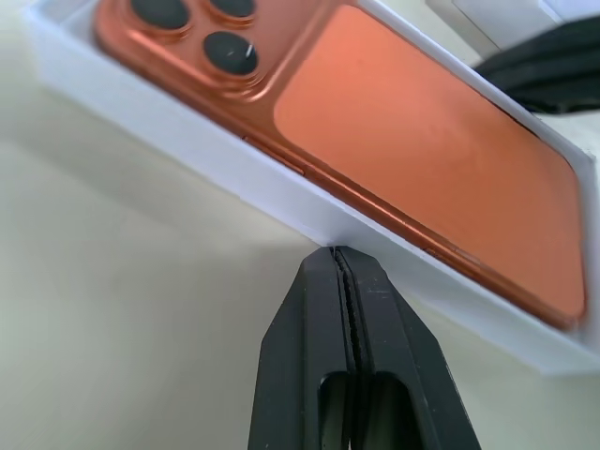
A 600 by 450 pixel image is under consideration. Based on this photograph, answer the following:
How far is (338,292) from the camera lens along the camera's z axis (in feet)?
0.23

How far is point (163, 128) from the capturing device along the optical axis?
8.6 cm

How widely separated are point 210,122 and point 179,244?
30 mm

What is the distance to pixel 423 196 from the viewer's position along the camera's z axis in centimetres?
10.0

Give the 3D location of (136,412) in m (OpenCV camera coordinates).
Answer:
(-0.032, 0.037, 0.072)

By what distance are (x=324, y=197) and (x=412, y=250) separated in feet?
0.08

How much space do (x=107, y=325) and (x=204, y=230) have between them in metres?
0.03

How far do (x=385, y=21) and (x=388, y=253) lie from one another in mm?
91

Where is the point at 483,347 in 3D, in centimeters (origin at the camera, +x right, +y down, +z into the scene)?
(5.4, 3.6, 10.8)

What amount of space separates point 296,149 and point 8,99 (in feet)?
0.22

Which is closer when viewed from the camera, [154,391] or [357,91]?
[154,391]

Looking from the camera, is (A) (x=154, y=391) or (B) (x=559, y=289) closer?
(A) (x=154, y=391)

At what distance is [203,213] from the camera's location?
0.310 feet

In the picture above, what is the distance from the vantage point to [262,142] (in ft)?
0.28

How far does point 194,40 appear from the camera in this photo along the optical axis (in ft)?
0.28

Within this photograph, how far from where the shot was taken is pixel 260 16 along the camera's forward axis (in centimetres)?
9.9

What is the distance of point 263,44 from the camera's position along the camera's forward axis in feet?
0.31

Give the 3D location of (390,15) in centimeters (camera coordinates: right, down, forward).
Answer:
(3.3, -7.8, 13.5)

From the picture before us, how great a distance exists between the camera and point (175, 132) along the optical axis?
0.09 m

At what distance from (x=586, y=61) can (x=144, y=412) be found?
175mm
